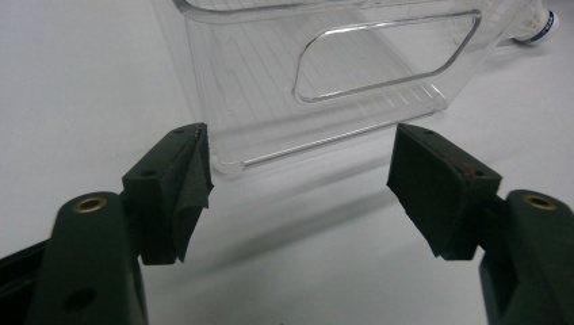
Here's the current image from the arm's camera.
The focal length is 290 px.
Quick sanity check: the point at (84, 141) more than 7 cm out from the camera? Yep
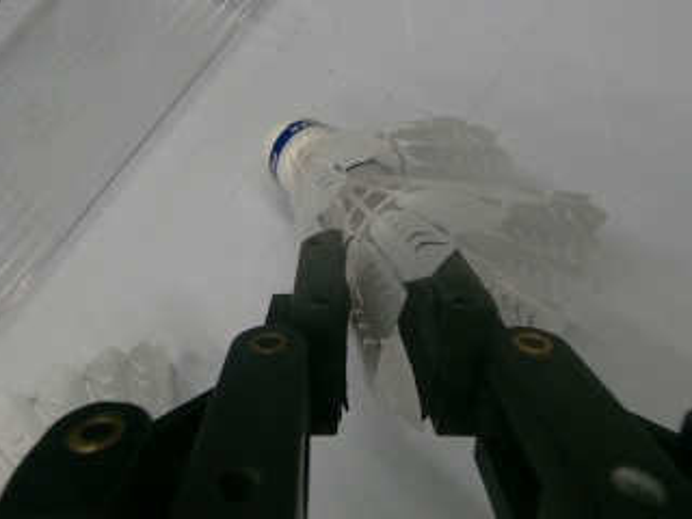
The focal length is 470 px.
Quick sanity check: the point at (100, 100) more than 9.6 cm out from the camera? Yep
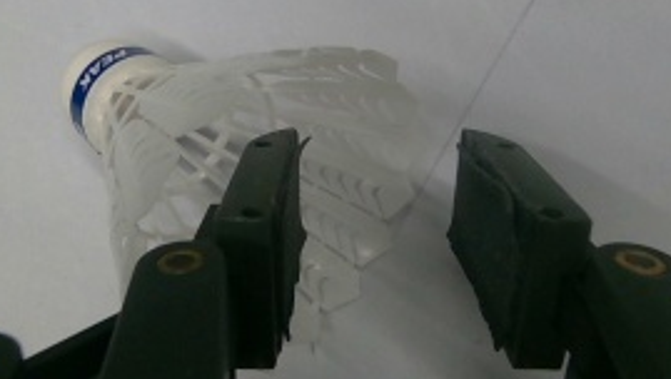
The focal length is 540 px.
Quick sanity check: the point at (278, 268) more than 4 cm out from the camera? Yep
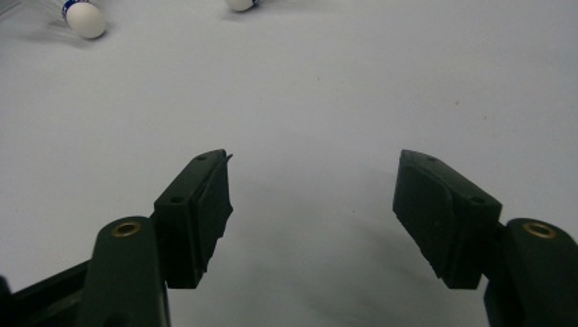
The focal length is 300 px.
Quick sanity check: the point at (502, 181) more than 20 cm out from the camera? Nope
